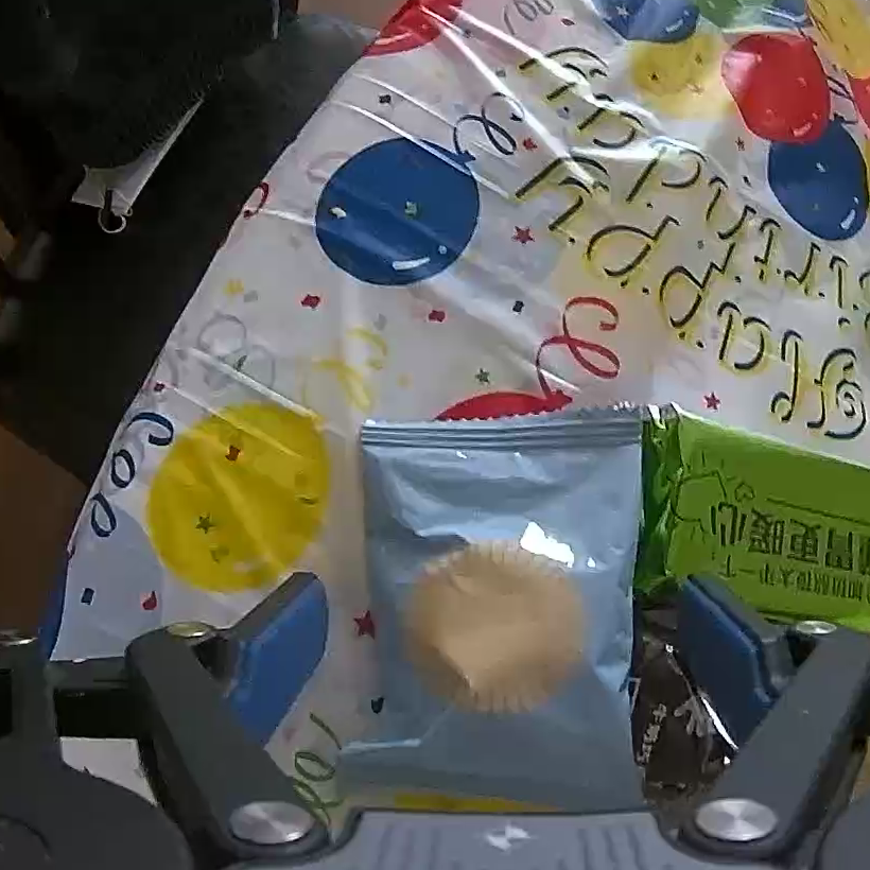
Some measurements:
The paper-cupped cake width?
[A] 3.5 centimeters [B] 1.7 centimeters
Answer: A
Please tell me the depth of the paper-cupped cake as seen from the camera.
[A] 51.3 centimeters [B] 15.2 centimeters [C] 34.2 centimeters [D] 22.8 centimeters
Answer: B
